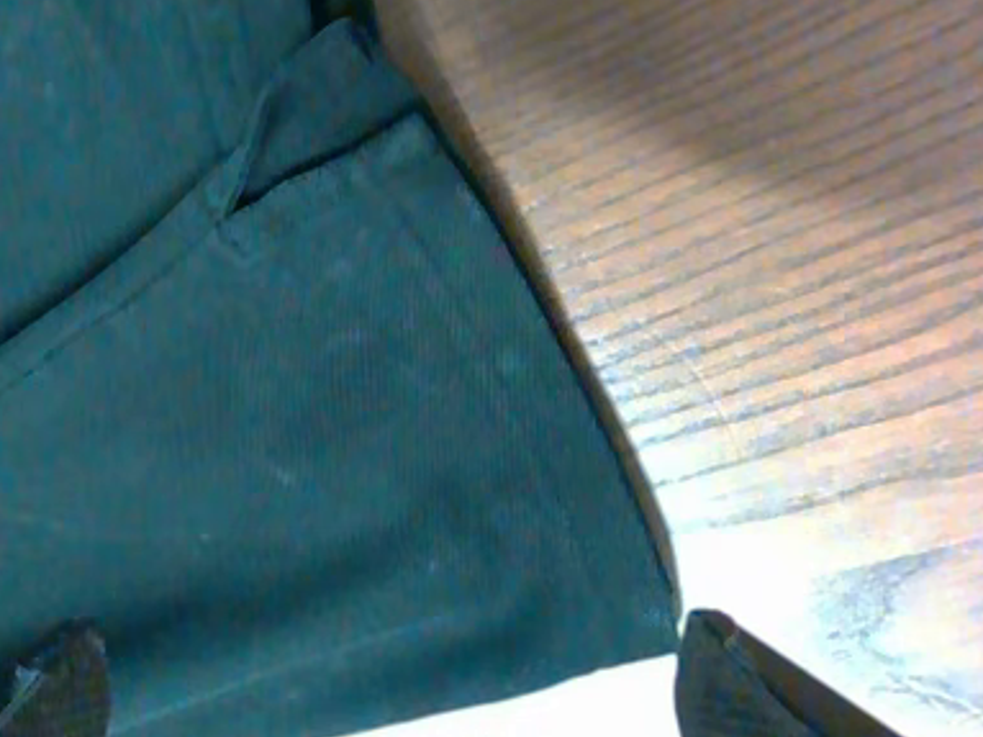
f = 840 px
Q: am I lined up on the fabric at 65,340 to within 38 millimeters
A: No
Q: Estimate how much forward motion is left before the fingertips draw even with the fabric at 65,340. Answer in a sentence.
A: Looking down the gripper's axis, the fingertips are behind the fabric at 65,340 by 127 millimeters.
